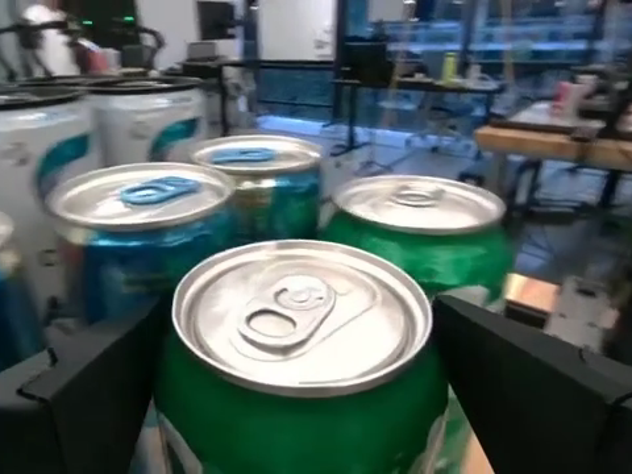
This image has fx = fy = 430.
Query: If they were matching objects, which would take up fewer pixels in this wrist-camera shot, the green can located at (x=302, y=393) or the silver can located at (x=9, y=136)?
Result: The silver can.
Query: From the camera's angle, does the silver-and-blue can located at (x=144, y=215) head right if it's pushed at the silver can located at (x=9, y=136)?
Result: No.
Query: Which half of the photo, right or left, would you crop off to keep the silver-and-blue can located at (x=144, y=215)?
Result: Right.
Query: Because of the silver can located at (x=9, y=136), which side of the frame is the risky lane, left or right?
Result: Left.
